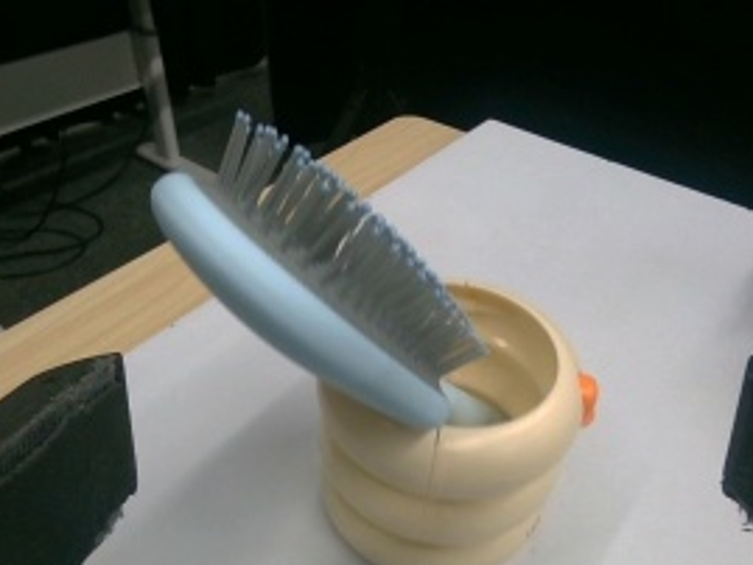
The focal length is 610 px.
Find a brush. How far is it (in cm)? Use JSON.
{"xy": [303, 258], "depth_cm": 13.4}
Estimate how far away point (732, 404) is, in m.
0.349
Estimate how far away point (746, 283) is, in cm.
42.9
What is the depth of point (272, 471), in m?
0.301
